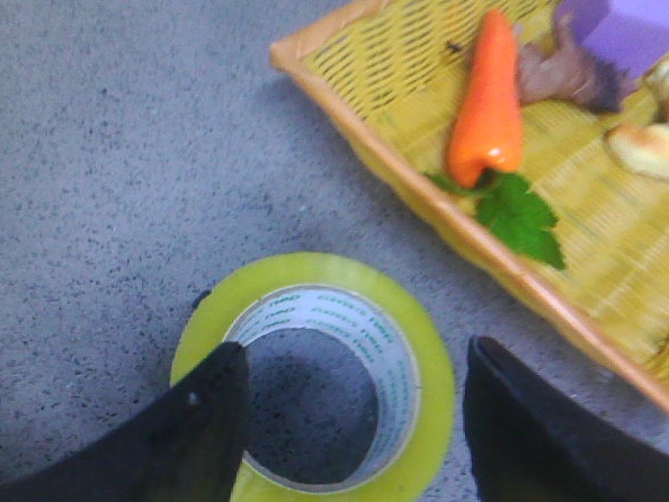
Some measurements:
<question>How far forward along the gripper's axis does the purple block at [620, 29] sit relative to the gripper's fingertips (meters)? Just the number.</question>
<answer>0.298</answer>
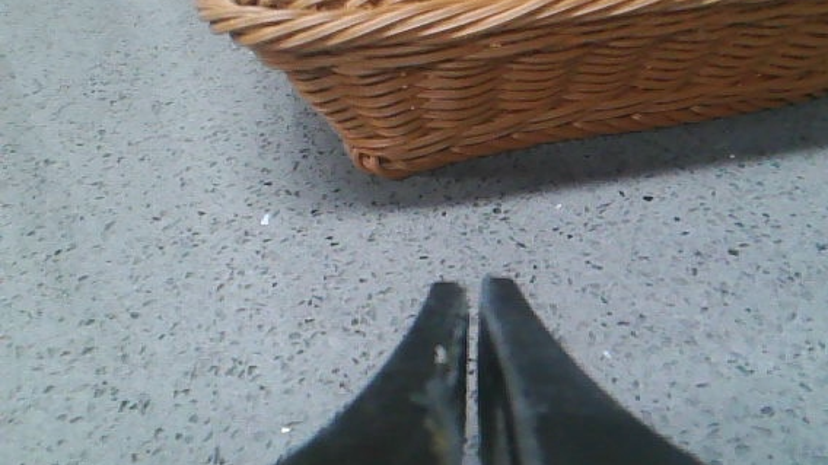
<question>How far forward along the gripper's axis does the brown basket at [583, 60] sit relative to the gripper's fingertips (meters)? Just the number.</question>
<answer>0.090</answer>
